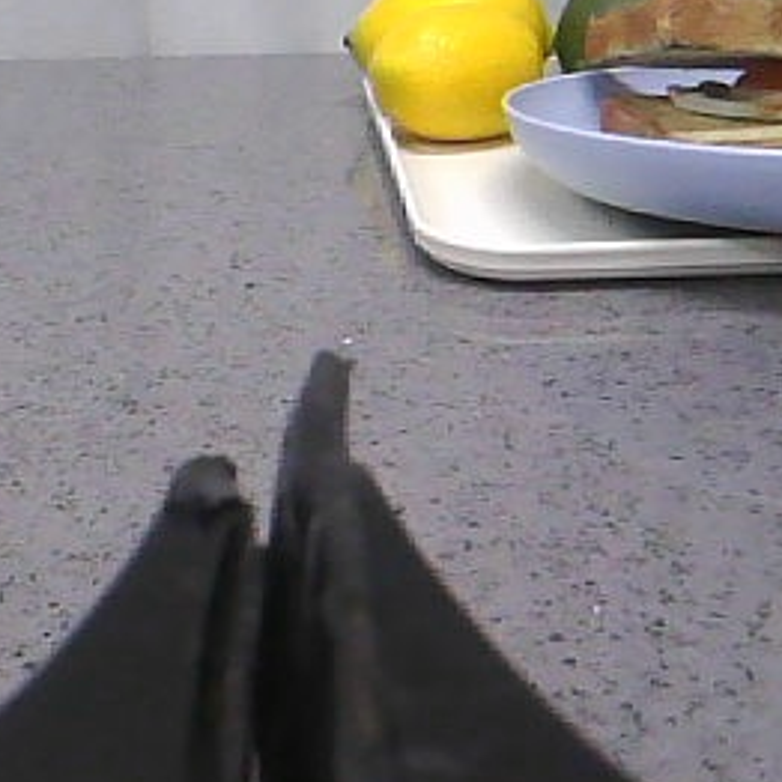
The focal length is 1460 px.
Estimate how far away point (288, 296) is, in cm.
45.0
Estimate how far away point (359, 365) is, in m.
0.401
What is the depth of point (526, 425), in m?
0.364
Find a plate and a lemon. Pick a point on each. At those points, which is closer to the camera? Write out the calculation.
Plate: at (774, 201), depth ≈ 41.5 cm
Lemon: at (443, 73), depth ≈ 57.6 cm
Compare the depths: 41.5 < 57.6
Answer: plate
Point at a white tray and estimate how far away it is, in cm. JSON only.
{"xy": [488, 216], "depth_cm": 51.3}
